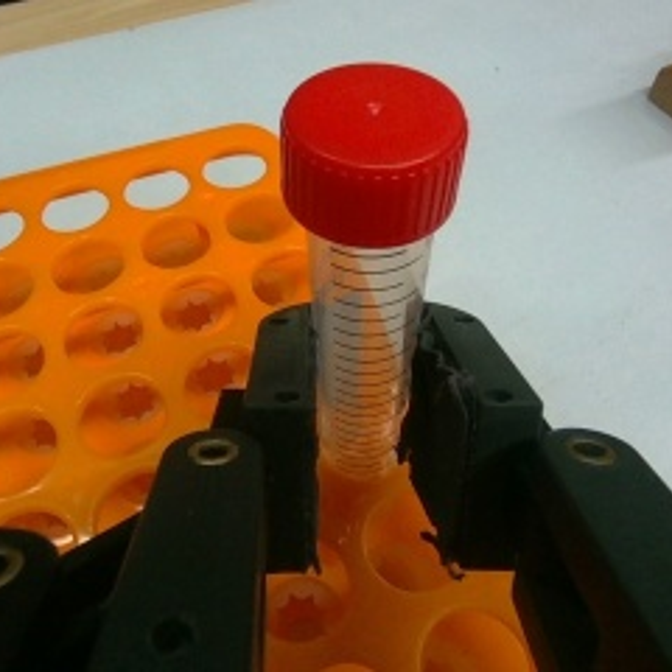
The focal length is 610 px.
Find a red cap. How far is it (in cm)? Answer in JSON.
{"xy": [376, 127], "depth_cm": 5.7}
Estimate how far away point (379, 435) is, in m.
0.095
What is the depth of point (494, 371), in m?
0.082
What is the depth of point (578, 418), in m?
0.180
